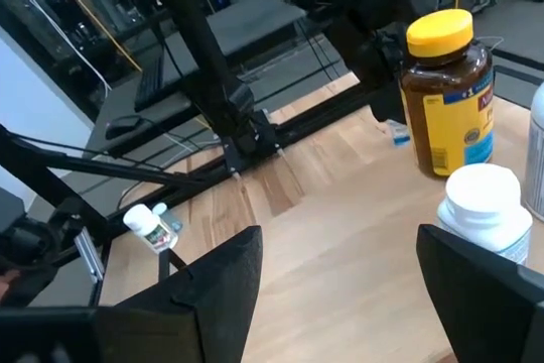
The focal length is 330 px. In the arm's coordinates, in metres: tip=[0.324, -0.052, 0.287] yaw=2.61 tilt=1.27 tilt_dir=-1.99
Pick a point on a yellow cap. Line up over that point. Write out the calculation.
Yellow cap: pixel (440, 33)
Spot straight below the gripper: below the image
Error right in the image ≈ 0.080 m
Error up in the image ≈ 0.169 m
Image right, in the arm's axes = (cos(yaw), sin(yaw)) = (cos(2.61), sin(2.61)) = (-0.862, 0.507)
Image up, in the arm's axes = (-sin(yaw), cos(yaw)) = (-0.507, -0.862)
Move = error right * image right + error up * image up = 0.080 * (-0.862, 0.507) + 0.169 * (-0.507, -0.862) = (-0.155, -0.105) m
Goal = tip + move = (0.324, -0.052) + (-0.155, -0.105) = (0.169, -0.157) m
Length of the move = sqrt((-0.155)^2 + (-0.105)^2) = 0.187 m
Lined up before the move (within 0.02 m)? 0.187 >= 0.02, so no
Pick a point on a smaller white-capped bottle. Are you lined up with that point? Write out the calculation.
Smaller white-capped bottle: pixel (483, 215)
Spot straight below the gripper: below the image
Error right in the image ≈ 0.062 m
Error up in the image ≈ 0.055 m
Image right, in the arm's axes = (cos(yaw), sin(yaw)) = (cos(2.61), sin(2.61)) = (-0.862, 0.507)
Image up, in the arm's axes = (-sin(yaw), cos(yaw)) = (-0.507, -0.862)
Move = error right * image right + error up * image up = 0.062 * (-0.862, 0.507) + 0.055 * (-0.507, -0.862) = (-0.081, -0.016) m
Goal = tip + move = (0.324, -0.052) + (-0.081, -0.016) = (0.243, -0.068) m
Length of the move = sqrt((-0.081)^2 + (-0.016)^2) = 0.083 m
Lined up (within 0.02 m)? 0.083 >= 0.02, so no
